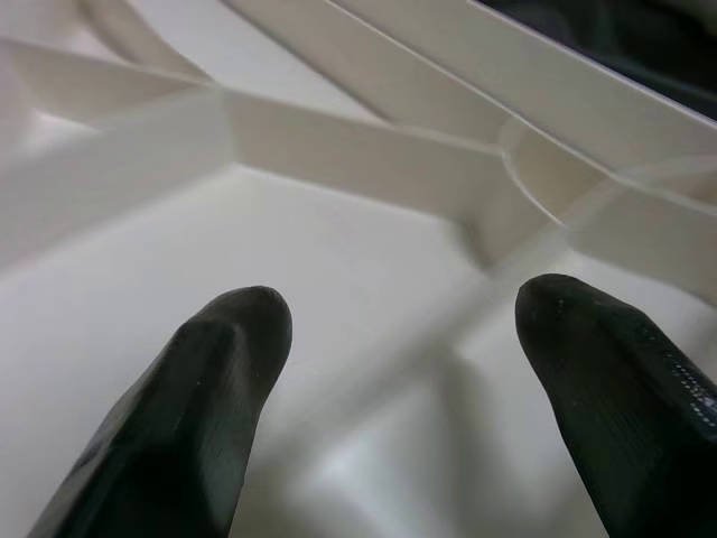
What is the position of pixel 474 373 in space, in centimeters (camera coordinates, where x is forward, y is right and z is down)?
(12.3, 3.0, 2.8)

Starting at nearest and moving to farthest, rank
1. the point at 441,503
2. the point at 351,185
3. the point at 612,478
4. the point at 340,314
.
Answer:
the point at 612,478, the point at 441,503, the point at 340,314, the point at 351,185

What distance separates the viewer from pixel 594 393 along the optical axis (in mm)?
73

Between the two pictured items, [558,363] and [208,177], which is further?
[208,177]

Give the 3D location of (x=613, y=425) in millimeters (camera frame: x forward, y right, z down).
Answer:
(68, 38, 24)

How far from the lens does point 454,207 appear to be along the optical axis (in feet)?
0.55

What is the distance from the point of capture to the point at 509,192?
0.16 meters

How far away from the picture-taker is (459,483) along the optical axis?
10.7 cm

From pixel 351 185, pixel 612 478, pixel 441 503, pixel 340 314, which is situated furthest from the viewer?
pixel 351 185

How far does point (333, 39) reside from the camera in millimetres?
235

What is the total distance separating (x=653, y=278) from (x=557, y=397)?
8.3cm

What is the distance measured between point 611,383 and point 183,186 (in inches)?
6.33

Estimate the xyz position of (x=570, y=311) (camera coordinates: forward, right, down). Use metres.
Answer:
(0.080, 0.037, 0.007)

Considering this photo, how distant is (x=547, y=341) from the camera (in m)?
0.09

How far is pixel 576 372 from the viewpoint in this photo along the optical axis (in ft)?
0.26

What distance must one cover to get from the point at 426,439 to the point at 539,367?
36 millimetres

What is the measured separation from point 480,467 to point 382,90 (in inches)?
6.71

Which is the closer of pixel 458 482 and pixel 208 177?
pixel 458 482

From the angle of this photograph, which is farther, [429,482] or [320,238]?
[320,238]

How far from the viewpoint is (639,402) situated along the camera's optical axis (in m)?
0.06

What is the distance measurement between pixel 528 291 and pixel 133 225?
13.7 cm

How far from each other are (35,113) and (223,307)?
190 millimetres

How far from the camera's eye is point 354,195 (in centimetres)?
17.7
